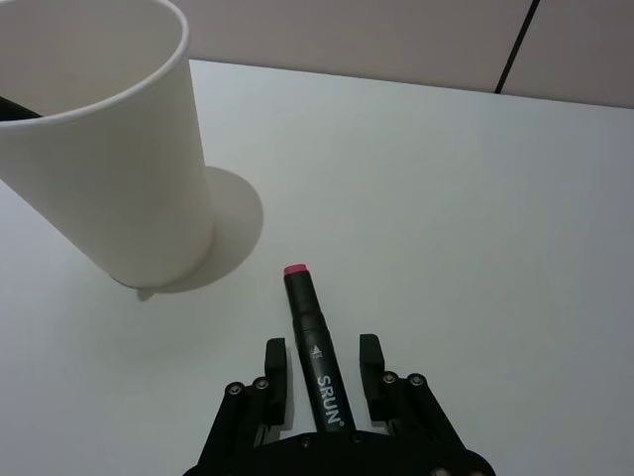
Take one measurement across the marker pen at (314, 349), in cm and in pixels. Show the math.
True size ≈ 1.5 cm
Endpoints: (299, 353), (331, 345)
Size in pixels = sqrt((331 - 299)^2 + (353 - 345)^2) = 33 px
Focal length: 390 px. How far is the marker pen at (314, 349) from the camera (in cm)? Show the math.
Distance from the camera = focal length * true size / size in pixels = 390 * 1.5 / 33 = 17.7 cm
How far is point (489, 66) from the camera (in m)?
0.29
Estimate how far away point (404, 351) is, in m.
0.19
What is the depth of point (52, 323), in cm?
20.0
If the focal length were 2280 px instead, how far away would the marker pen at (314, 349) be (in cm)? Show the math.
Distance from the camera = focal length * true size / size in pixels = 2280 * 1.5 / 33 = 103.6 cm
